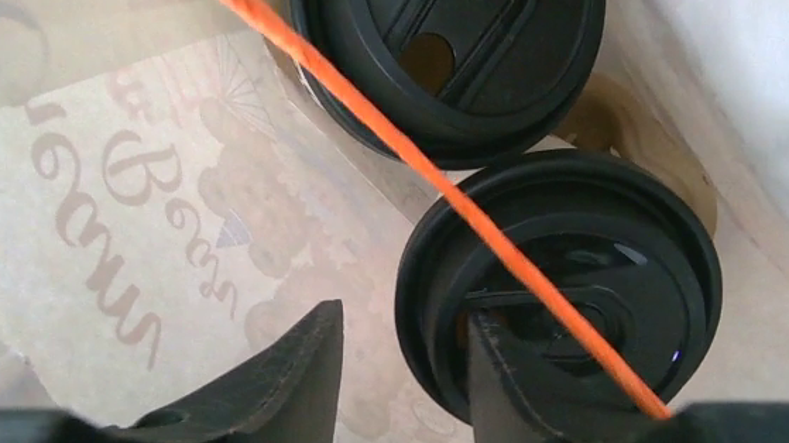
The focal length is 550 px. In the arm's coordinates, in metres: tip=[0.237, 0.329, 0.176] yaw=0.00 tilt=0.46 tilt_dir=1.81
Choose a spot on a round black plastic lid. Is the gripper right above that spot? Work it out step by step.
Round black plastic lid: at (462, 16)
Where the gripper would land: (402, 314)
Gap right in the picture ≈ 0.012 m
Gap up in the picture ≈ 0.073 m
Picture right, in the arm's axes = (cos(yaw), sin(yaw)) = (cos(0.00), sin(0.00)) = (1.000, 0.000)
Picture up, in the arm's axes = (-sin(yaw), cos(yaw)) = (0.000, 1.000)
Move = gap right * picture right + gap up * picture up = 0.012 * (1.000, 0.000) + 0.073 * (0.000, 1.000) = (0.012, 0.073) m
Goal = tip + move = (0.237, 0.329) + (0.012, 0.073) = (0.249, 0.402) m
Length of the move = sqrt(0.012^2 + 0.073^2) = 0.074 m
Lined up (within 0.02 m)? 0.074 >= 0.02, so no
